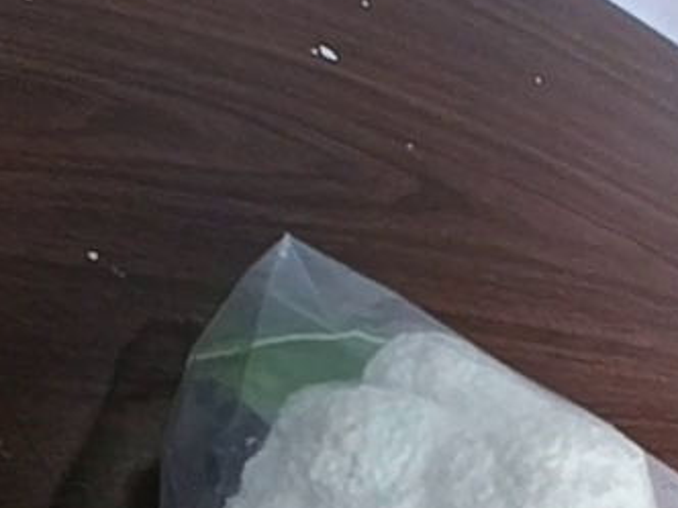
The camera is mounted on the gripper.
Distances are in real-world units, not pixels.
**What's the distance between the spot at x=111, y=311 and the spot at x=356, y=233? Tell me briefly.**
About 9.8 cm.

**what is distance between the spot at x=654, y=262 and the spot at x=534, y=462
Tell me briefly.**
Approximately 27.8 cm.

**Looking from the camera, how much further away is the spot at x=270, y=23 than the spot at x=460, y=445? Tell me briefly.**
16.8 cm behind.

**How much distance separates the camera from the spot at x=654, y=262? Tell me briefly.**
Depth: 35.1 cm.

**In this photo, does the spot at x=534, y=462 lie less than 7.2 cm from the point the shot was taken from? Return a boolean.**
False

**Would the spot at x=356, y=233 be farther from the viewpoint than the spot at x=111, y=311? Return a boolean.**
True

